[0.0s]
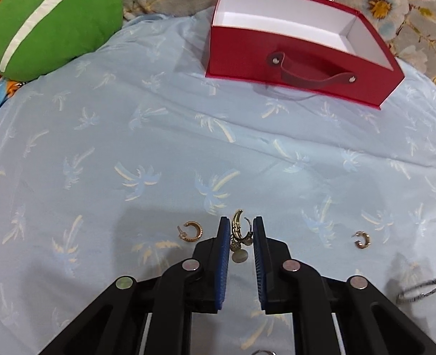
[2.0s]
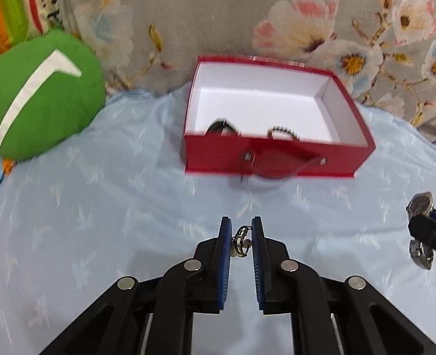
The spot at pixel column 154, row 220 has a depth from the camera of 29.7 cm.
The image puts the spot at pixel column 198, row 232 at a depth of 29.0 cm.
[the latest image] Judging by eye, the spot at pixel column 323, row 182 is 36.6 cm from the camera.
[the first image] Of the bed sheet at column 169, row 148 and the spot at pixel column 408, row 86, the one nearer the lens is the bed sheet at column 169, row 148.
